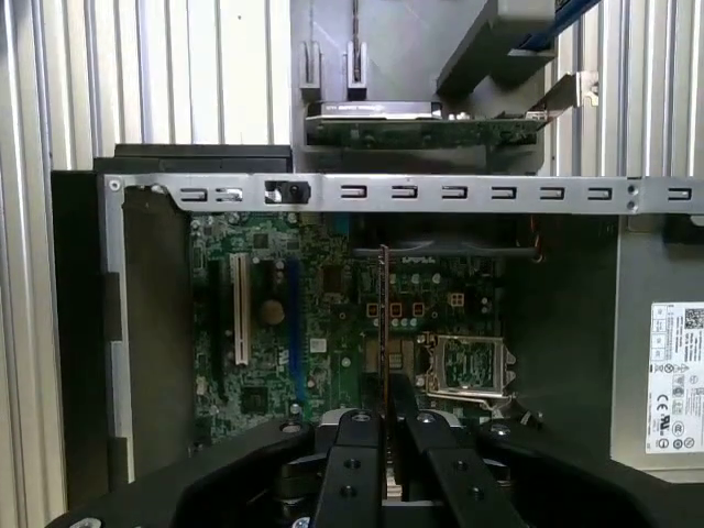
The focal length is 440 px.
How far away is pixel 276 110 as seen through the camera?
1.148 feet

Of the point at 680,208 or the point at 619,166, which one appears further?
the point at 619,166

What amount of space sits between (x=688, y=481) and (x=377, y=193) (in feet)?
0.714

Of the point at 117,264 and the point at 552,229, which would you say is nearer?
the point at 117,264

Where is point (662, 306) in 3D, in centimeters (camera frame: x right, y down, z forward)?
(15.4, 1.9, 21.4)

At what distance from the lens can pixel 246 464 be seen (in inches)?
3.70

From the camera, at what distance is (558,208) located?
19.3cm

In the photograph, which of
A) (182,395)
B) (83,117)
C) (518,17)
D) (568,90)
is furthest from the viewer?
(83,117)

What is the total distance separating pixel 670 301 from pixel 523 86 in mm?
217

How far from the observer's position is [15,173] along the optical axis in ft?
1.134

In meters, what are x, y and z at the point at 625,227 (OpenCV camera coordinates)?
(0.133, -0.020, 0.210)

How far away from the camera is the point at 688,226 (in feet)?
0.656

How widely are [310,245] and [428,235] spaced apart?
0.511 feet

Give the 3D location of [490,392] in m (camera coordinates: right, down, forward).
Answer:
(0.107, 0.096, 0.338)

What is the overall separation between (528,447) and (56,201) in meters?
0.202

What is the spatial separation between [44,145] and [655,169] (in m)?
0.507

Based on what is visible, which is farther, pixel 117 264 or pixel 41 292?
pixel 41 292

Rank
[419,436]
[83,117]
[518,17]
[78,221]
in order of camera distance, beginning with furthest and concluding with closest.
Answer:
1. [83,117]
2. [518,17]
3. [78,221]
4. [419,436]

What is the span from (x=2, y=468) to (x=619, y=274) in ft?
1.572

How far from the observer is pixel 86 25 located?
1.115ft

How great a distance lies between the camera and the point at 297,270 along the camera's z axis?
1.141ft

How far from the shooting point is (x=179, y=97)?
13.63 inches

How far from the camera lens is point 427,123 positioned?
0.280 m
